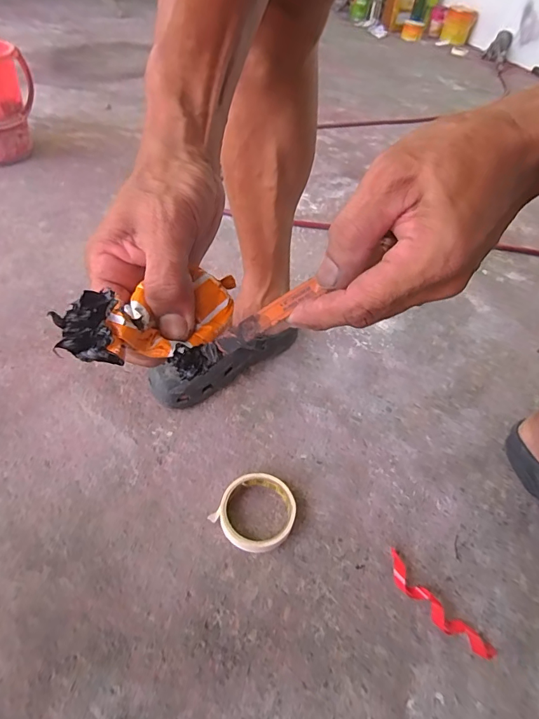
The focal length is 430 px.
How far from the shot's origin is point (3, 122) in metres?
1.041

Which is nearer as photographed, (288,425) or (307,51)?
(307,51)

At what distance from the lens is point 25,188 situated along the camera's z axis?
40.97 inches

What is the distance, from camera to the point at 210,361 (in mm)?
238

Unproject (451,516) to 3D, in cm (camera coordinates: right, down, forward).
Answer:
(23.3, 20.0, 54.5)

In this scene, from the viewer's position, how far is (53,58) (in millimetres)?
1911

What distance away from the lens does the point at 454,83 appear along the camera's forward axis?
86.83 inches

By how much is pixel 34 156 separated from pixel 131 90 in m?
0.639

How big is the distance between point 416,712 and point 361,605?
9.8 centimetres

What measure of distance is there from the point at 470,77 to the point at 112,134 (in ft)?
6.574

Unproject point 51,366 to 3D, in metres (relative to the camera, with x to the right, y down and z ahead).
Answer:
(-0.337, 0.010, 0.660)

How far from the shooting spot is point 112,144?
126.6 centimetres

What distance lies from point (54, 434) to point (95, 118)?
48.85 inches

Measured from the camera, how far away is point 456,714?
412mm

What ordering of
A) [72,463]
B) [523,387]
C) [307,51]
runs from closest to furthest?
[307,51] < [72,463] < [523,387]

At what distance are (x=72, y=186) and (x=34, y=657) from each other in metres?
1.011

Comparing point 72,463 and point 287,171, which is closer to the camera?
point 287,171

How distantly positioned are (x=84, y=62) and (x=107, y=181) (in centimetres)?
125.5

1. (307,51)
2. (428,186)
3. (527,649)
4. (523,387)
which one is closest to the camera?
(428,186)

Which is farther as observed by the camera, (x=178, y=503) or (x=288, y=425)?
(x=288, y=425)

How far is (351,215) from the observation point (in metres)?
0.213

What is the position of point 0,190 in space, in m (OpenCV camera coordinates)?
(-0.649, -0.407, 1.029)

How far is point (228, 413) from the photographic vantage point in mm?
627
